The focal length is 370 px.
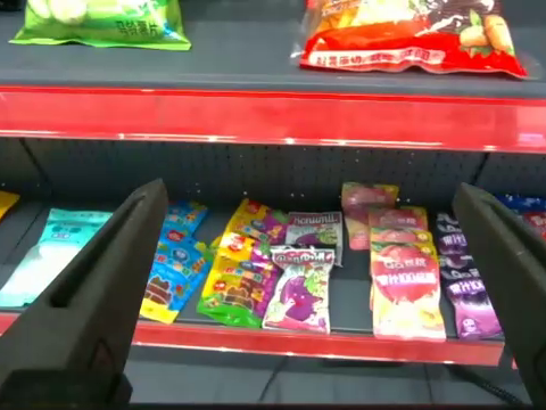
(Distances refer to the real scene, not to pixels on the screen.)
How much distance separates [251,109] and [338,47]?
0.088 metres

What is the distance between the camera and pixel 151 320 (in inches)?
23.36

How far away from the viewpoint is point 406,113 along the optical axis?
0.283 meters

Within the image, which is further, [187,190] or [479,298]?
[187,190]

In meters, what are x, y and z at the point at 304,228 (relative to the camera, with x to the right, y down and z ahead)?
(0.060, 0.045, 0.712)

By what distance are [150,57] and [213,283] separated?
383mm

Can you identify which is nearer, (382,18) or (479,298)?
(382,18)

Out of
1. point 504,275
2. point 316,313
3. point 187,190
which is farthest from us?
point 187,190

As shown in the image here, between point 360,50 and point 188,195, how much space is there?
0.542 metres

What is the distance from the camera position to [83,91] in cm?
30.4

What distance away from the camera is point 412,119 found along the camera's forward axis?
11.18 inches

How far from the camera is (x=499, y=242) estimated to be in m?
0.102

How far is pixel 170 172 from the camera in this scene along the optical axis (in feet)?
2.451

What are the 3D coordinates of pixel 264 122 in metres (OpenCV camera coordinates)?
(-0.006, -0.063, 0.294)

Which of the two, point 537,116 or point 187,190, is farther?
point 187,190

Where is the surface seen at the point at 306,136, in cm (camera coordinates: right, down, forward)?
(2.7, -5.3, 29.4)

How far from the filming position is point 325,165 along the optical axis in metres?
0.717

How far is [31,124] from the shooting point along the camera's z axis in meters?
0.316

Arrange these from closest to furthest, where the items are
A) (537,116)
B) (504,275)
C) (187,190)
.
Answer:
(504,275), (537,116), (187,190)

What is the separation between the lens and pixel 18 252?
27.69 inches

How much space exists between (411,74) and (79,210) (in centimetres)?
68.0

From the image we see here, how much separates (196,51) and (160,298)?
1.305ft
